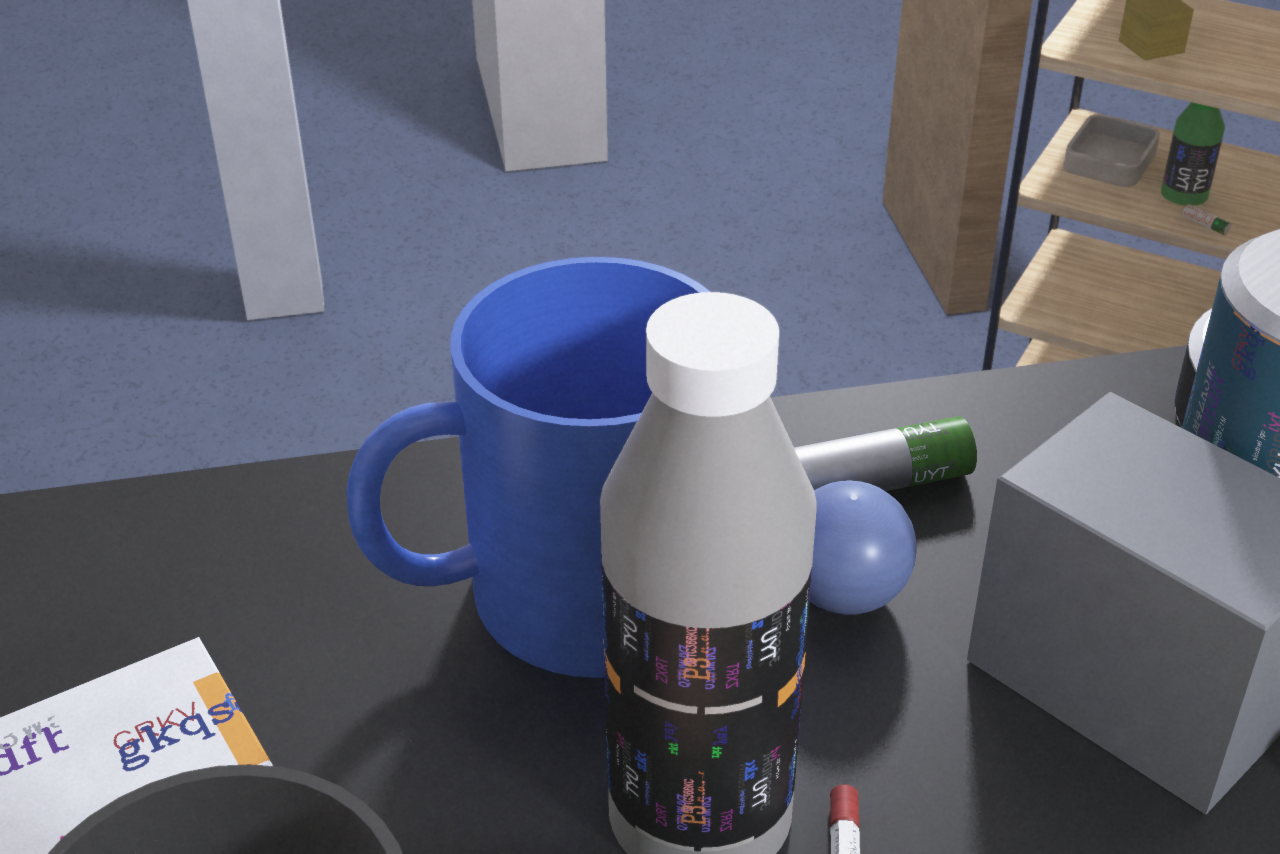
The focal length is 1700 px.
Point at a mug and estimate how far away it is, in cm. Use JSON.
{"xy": [527, 458], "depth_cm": 48.1}
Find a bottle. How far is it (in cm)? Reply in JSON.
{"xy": [706, 591], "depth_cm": 40.0}
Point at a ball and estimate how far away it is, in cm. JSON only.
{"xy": [859, 548], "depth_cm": 52.5}
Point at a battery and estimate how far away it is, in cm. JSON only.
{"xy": [894, 455], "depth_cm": 58.6}
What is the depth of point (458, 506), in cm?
59.5
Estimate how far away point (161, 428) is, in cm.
208.0
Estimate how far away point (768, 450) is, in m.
0.394
